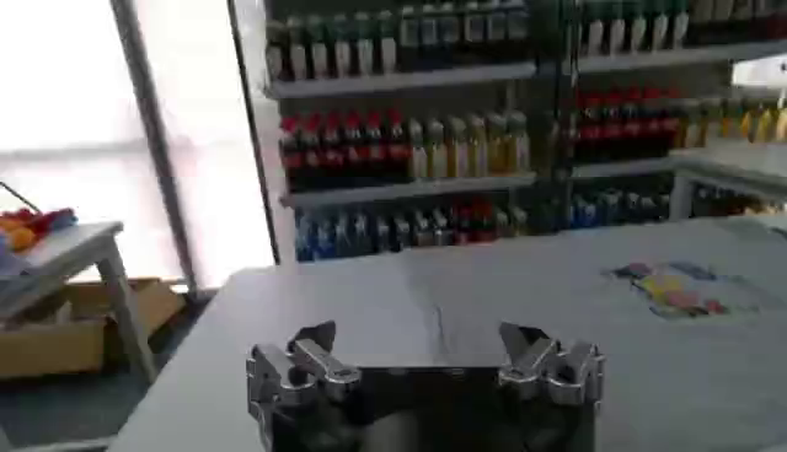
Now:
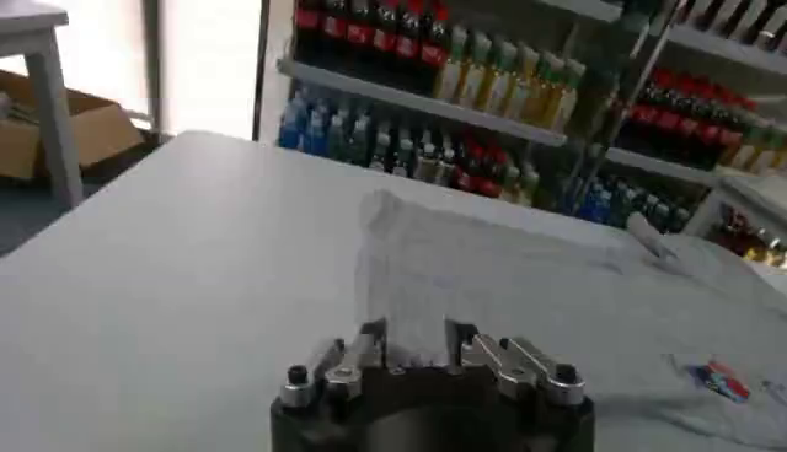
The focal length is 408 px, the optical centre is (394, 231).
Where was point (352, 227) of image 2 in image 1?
[366, 299]
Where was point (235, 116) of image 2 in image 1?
[256, 254]
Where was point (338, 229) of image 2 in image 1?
[357, 303]
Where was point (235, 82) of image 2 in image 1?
[248, 227]
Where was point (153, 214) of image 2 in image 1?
[231, 333]
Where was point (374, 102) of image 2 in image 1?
[366, 204]
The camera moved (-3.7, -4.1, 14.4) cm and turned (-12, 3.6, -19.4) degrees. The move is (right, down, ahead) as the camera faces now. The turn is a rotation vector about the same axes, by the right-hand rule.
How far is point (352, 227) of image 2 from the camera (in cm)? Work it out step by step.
Match in image 1: (366, 299)
Lens distortion: small
Corrected for the turn = (366, 299) rotated by (12, -3.6, 19.4) degrees = (334, 197)
Shift in y = 197 − 227 = -30 px
Pixels from centre = 197 − 231 = -34 px
Depth = (focal length × move down − pixels from centre × move ahead) ÷ shift = (408 × (-4.1) − (-34) × 14.4) ÷ (-30) = (-1672.8 − (-489.6)) ÷ (-30) = -1183.2 ÷ (-30) = 39.4 cm
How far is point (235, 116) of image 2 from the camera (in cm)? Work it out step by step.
Match in image 1: (256, 254)
Lens distortion: small
Corrected for the turn = (256, 254) rotated by (12, -3.6, 19.4) degrees = (239, 115)
Shift in x = 239 − 235 = 4 px, too small to triangulate
Estimated depth ≈ 184.7 cm
